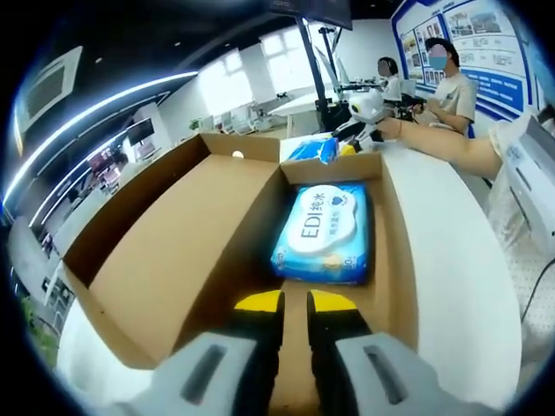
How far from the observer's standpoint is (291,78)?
3.491 m

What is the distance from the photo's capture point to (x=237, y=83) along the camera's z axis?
3838 mm

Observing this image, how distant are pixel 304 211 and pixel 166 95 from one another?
258.72 inches

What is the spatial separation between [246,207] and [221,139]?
6.14 inches

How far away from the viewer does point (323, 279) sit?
181mm

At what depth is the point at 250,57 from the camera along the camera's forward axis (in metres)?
3.370

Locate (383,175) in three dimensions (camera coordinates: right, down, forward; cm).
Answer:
(14.7, -4.6, 22.6)

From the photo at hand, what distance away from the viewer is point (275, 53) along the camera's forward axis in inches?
125.66

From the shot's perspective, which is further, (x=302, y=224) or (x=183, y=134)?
(x=183, y=134)

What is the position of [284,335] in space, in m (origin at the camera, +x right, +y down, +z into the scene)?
(0.005, 0.133, 0.161)

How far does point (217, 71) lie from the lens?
373.2 centimetres

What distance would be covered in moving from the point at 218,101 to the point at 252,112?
1314mm

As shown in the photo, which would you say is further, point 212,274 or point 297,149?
point 297,149

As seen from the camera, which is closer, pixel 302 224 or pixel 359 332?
pixel 359 332

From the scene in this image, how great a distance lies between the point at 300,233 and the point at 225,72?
16.944ft

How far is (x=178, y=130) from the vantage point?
493.0 centimetres

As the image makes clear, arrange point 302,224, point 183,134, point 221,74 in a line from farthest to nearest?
point 183,134, point 221,74, point 302,224

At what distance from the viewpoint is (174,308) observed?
117 mm

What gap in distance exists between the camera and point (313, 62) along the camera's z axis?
2.033ft

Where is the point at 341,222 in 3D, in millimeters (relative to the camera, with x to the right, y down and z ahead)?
(69, 16, 190)

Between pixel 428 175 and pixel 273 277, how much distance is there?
0.345 metres

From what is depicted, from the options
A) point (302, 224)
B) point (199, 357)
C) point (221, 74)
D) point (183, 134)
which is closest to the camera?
point (199, 357)

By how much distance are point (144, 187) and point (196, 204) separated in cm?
8.8
